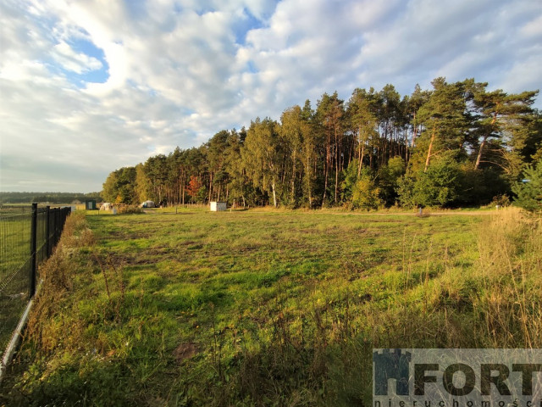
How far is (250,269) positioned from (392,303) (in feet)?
12.5

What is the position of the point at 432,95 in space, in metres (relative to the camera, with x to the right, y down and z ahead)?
(22.52, -15.07, 33.00)

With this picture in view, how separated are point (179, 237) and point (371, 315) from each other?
11.4 meters

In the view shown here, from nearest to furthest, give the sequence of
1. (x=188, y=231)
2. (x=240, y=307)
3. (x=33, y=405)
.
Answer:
(x=33, y=405) < (x=240, y=307) < (x=188, y=231)

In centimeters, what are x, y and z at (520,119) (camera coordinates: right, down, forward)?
(3110, -1040, 2948)

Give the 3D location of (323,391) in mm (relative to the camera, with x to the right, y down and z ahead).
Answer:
(452, 1629, 2053)

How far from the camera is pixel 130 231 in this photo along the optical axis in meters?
15.8

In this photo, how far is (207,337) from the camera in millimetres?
3500

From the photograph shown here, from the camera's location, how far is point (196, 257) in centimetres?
841

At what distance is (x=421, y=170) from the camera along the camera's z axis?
3164cm

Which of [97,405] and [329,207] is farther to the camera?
[329,207]

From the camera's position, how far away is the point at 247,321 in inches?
154

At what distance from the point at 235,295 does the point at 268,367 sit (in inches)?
99.2

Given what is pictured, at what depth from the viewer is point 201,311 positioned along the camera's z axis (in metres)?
4.38

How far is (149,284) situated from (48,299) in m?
1.80

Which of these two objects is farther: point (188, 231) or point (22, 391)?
point (188, 231)

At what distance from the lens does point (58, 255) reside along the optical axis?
22.8 ft

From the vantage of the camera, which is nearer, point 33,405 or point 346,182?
point 33,405

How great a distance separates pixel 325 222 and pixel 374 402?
17.5m

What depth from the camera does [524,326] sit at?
2289mm

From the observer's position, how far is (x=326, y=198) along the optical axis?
38.8 meters

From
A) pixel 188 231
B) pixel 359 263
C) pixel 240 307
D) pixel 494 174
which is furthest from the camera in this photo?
pixel 494 174

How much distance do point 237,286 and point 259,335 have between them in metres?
2.21
